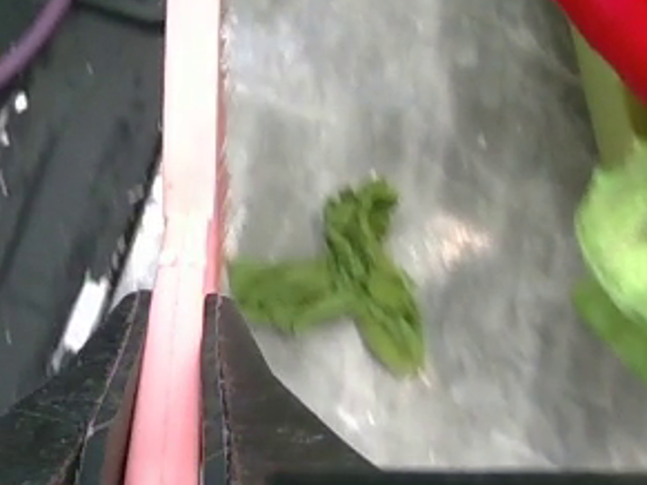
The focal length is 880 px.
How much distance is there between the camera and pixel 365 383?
0.34 meters

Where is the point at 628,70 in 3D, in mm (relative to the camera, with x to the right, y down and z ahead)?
(80, -46, 242)

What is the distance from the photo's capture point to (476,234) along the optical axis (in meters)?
0.35

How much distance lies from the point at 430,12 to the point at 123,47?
125 mm

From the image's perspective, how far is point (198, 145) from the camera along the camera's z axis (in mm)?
150

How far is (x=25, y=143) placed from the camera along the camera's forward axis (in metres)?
0.34

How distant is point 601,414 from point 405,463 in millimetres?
75

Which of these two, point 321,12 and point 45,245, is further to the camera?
point 321,12

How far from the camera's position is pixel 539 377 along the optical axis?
1.116ft

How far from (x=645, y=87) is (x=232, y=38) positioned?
0.550 ft

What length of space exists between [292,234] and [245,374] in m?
0.24

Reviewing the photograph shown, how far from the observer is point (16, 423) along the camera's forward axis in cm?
8.8

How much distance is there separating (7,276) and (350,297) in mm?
131

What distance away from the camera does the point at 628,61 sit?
239 millimetres

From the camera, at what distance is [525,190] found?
0.35 metres

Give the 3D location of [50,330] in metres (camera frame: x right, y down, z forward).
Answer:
(-0.105, 0.034, 0.326)

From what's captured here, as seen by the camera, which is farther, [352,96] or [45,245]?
[352,96]

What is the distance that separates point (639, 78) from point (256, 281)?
15.1cm

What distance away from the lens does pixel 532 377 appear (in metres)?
0.34

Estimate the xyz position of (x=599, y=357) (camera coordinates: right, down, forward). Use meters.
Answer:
(0.102, 0.042, 0.343)
